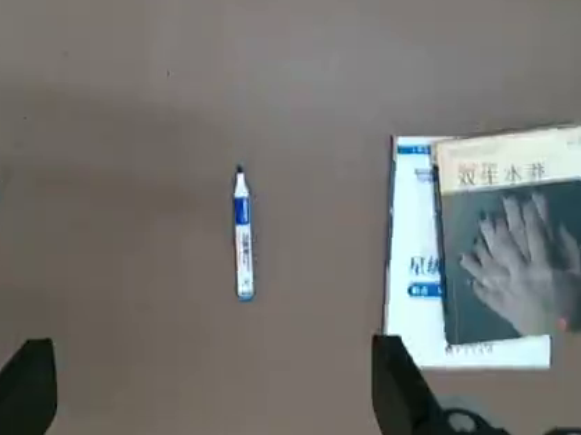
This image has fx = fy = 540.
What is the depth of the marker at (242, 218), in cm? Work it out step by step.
Actual size: about 13.6 cm
Endpoints: (240, 165), (246, 300)
Apparent size = sqrt((246 - 240)^2 + (300 - 165)^2) = 135 px
Depth = focal length * actual size / apparent size = 540 * 13.6 / 135 = 54.4 cm
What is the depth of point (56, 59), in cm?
52.3
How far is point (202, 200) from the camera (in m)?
0.541
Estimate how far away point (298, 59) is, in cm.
52.9
